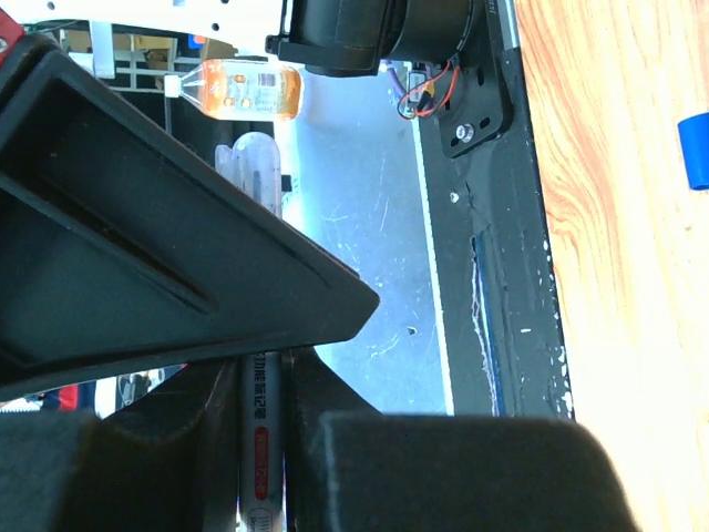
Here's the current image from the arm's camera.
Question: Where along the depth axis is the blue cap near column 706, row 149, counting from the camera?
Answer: 20.4 centimetres

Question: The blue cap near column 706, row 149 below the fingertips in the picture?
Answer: no

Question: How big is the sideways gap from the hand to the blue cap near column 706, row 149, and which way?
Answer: right by 18.7 centimetres

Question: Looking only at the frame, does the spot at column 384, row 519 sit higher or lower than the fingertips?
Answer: lower

